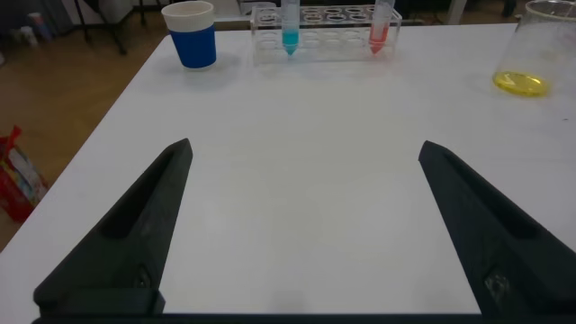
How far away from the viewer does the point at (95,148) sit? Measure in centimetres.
34.7 cm
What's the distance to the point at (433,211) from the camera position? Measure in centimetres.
27.4 cm
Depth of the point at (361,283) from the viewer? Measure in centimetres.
22.7 cm
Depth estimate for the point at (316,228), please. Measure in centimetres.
26.4 cm
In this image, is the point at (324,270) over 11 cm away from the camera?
Yes
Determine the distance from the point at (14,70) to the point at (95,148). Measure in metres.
2.575 m
